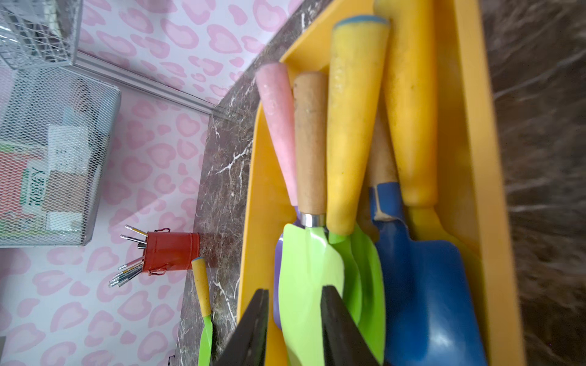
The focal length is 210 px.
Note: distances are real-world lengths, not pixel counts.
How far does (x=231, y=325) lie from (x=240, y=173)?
236mm

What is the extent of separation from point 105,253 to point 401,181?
2.361 feet

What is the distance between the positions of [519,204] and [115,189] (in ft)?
2.455

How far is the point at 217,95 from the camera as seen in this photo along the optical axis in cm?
64.0

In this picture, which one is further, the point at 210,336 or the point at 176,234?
the point at 176,234

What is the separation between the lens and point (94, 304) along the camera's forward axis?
1.721 feet

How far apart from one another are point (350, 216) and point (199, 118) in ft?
2.306

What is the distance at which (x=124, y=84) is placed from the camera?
56.5cm

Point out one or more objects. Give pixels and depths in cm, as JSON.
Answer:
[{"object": "wooden-handled shovel", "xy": [310, 263], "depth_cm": 14.2}, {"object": "yellow-handled shovel", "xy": [355, 127], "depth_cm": 10.0}, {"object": "blue-bladed shovel", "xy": [421, 285], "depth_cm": 10.4}, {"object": "pink-handled shovel", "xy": [278, 127], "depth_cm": 15.6}]

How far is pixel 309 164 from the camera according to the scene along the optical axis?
12.7 cm

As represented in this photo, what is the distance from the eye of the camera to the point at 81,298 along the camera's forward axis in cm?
51.2

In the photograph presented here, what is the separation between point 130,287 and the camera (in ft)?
1.864

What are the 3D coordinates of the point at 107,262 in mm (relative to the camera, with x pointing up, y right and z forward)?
(-196, -487, 543)

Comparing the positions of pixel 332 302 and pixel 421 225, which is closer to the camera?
pixel 332 302

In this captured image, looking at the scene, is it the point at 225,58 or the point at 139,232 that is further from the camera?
the point at 139,232

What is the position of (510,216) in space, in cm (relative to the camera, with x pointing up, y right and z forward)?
(-1.5, 10.8, 10.0)

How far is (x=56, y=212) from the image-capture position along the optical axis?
41.2 centimetres

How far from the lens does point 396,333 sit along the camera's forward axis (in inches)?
4.41
